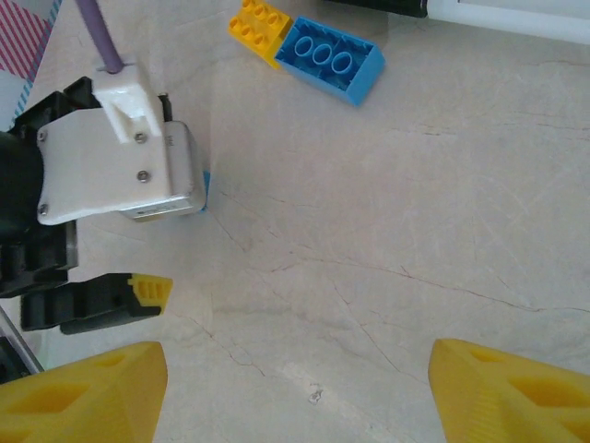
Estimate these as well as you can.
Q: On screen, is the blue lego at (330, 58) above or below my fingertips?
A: above
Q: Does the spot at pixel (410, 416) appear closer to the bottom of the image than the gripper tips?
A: yes
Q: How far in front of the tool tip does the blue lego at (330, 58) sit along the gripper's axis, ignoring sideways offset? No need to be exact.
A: ~17 cm
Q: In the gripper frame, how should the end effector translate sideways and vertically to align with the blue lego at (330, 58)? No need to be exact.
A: 2 cm right, 7 cm up
